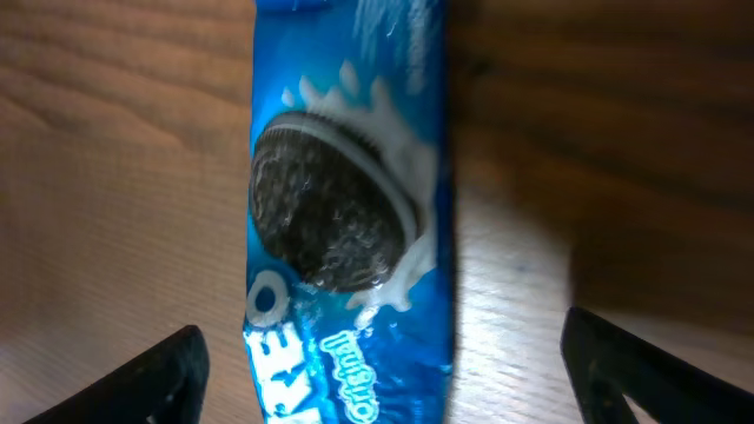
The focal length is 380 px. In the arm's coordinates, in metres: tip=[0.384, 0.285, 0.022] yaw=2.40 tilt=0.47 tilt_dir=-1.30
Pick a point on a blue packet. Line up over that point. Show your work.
Blue packet: pixel (349, 319)
Going straight down, the gripper lands at: (379, 342)
Offset right in the image ≈ -0.007 m
Offset up in the image ≈ 0.006 m
Image right, in the arm's axes = (cos(yaw), sin(yaw)) = (cos(2.40), sin(2.40)) = (-0.737, 0.675)
Image up, in the arm's axes = (-sin(yaw), cos(yaw)) = (-0.675, -0.737)
Move = offset right · image right + offset up · image up = -0.007 · (-0.737, 0.675) + 0.006 · (-0.675, -0.737) = (0.001, -0.009) m
Goal = tip + move = (0.384, 0.285) + (0.001, -0.009) = (0.385, 0.276) m
Length of the move = √(0.001² + (-0.009)²) = 0.009 m
Already lined up (within 0.02 m)? 0.009 < 0.02, so yes
